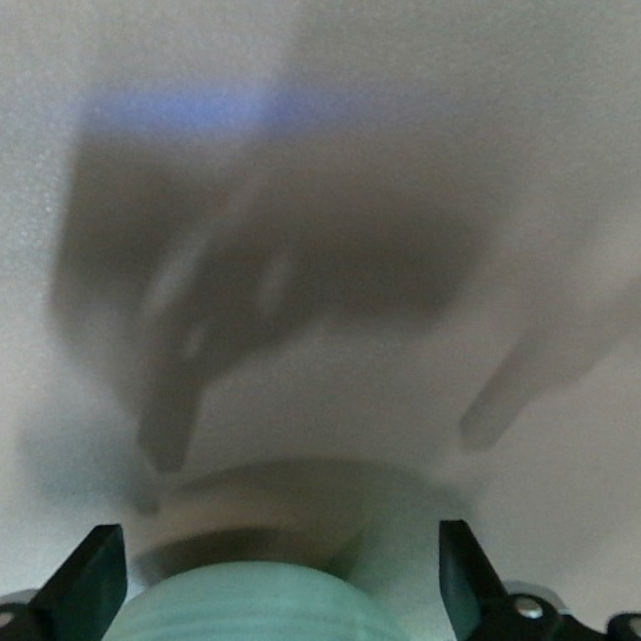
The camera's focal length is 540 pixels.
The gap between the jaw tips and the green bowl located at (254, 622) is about 1.1 inches.
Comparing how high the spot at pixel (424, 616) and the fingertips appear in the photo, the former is lower.
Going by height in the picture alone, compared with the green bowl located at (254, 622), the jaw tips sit higher.
